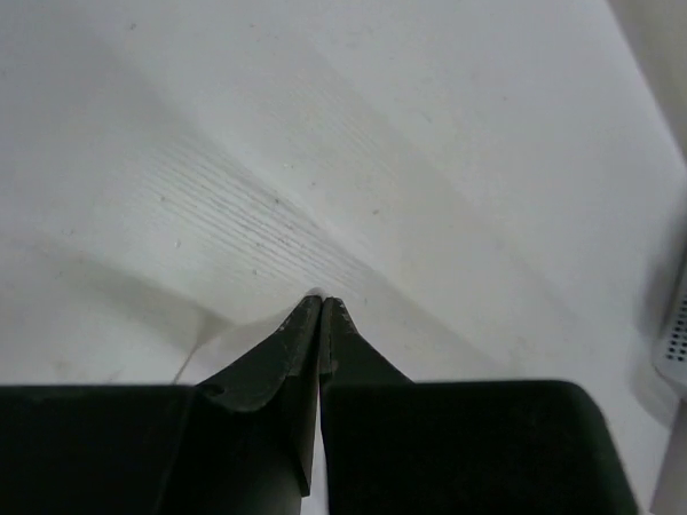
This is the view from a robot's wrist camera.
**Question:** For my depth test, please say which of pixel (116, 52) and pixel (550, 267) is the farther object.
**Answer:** pixel (550, 267)

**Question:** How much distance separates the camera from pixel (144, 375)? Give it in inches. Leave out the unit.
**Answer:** 9

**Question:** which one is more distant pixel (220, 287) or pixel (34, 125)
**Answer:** pixel (220, 287)

